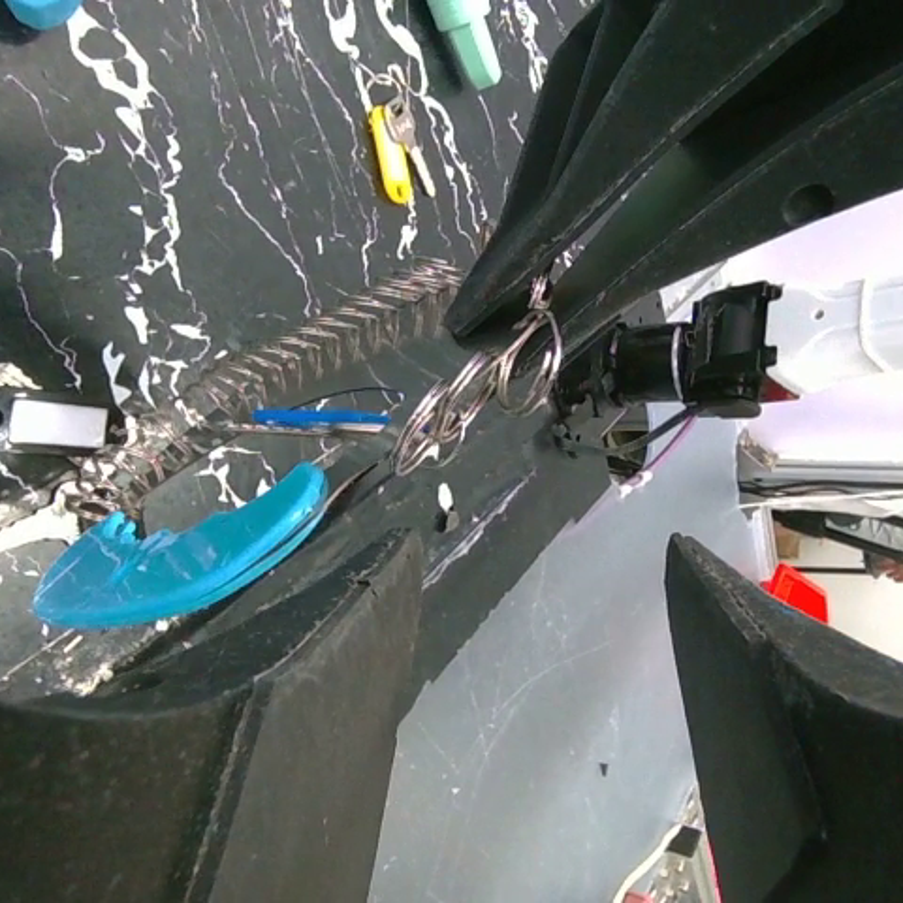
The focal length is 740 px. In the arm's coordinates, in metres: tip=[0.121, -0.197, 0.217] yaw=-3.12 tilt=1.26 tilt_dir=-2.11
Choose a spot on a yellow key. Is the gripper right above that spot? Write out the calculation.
Yellow key: at (396, 164)
Going straight down, the gripper lands at: (49, 525)
Error right in the picture ≈ 0.152 m
Error up in the picture ≈ 0.186 m
Picture right, in the arm's axes = (cos(yaw), sin(yaw)) = (cos(-3.12), sin(-3.12)) = (-1.000, -0.022)
Picture up, in the arm's axes = (-sin(yaw), cos(yaw)) = (0.022, -1.000)
Move = error right × picture right + error up × picture up = 0.152 × (-1.000, -0.022) + 0.186 × (0.022, -1.000) = (-0.148, -0.189) m
Target = tip + move = (0.121, -0.197) + (-0.148, -0.189) = (-0.027, -0.386) m
Distance to move = √((-0.148)² + (-0.189)²) = 0.240 m
Lined up (within 0.02 m)? 0.240 ≥ 0.02, so no
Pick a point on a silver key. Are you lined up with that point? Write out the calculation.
Silver key: at (399, 121)
Going straight down, the gripper lands at: (49, 525)
Error right in the picture ≈ 0.155 m
Error up in the picture ≈ 0.211 m
Picture right, in the arm's axes = (cos(yaw), sin(yaw)) = (cos(-3.12), sin(-3.12)) = (-1.000, -0.022)
Picture up, in the arm's axes = (-sin(yaw), cos(yaw)) = (0.022, -1.000)
Move = error right × picture right + error up × picture up = 0.155 × (-1.000, -0.022) + 0.211 × (0.022, -1.000) = (-0.150, -0.214) m
Target = tip + move = (0.121, -0.197) + (-0.150, -0.214) = (-0.029, -0.411) m
Distance to move = √((-0.150)² + (-0.214)²) = 0.261 m
Lined up (within 0.02 m)? 0.261 ≥ 0.02, so no
